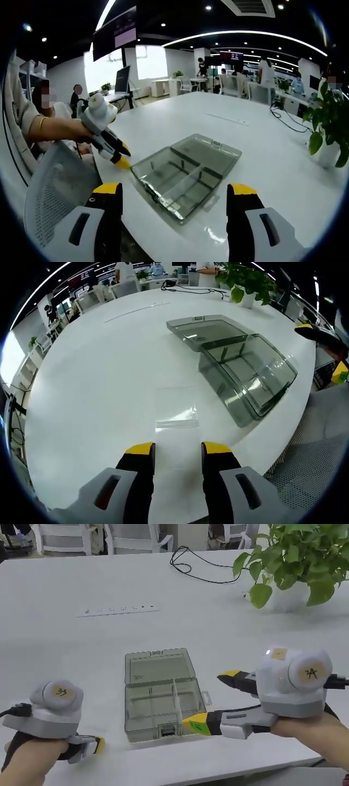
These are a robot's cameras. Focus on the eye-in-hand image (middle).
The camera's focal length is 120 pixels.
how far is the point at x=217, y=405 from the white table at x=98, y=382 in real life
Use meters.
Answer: 0.197 meters.
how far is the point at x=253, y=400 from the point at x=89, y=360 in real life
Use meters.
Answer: 0.335 meters.
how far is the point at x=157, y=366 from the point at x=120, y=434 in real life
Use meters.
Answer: 0.118 meters.
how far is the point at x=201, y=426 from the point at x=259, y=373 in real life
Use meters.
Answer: 0.153 meters.
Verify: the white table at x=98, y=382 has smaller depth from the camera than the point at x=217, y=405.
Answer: No.
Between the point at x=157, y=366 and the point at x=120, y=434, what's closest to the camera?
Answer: The point at x=120, y=434.
